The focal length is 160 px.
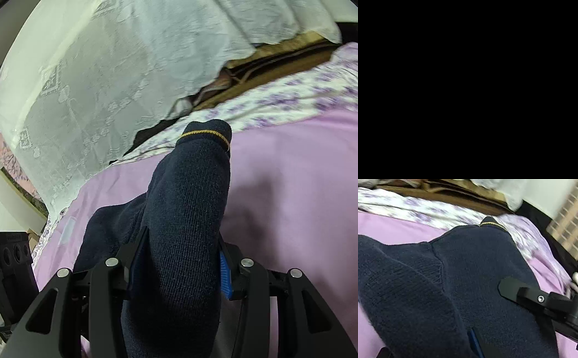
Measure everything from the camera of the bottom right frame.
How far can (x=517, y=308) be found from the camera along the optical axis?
0.129 m

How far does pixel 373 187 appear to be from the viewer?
0.453 m

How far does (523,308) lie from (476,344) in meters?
0.059

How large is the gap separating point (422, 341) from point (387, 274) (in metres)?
0.043

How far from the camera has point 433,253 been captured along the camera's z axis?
15.3cm

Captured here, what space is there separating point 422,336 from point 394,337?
0.014 metres

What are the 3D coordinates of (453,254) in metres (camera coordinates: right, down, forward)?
(-0.014, -0.014, 0.156)

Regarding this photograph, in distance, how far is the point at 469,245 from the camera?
16.7cm

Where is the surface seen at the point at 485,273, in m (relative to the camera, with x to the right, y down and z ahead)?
(0.016, 0.004, 0.148)

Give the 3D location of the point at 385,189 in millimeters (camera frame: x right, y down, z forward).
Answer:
(-260, -276, 453)

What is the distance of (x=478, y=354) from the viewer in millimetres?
83

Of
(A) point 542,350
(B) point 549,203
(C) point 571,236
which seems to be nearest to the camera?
(A) point 542,350

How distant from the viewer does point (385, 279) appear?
0.083 metres

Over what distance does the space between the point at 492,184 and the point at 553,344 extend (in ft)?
2.395

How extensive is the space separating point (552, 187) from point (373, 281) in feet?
3.332

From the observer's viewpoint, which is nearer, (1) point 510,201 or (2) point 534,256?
(2) point 534,256

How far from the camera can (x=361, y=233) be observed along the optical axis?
9.65 inches

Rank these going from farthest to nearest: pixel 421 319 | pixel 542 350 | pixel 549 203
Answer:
pixel 549 203, pixel 542 350, pixel 421 319

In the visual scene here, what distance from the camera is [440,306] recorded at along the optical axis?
0.294ft

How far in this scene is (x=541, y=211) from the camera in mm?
846

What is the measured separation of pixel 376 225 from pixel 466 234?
207 millimetres

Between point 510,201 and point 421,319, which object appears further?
point 510,201
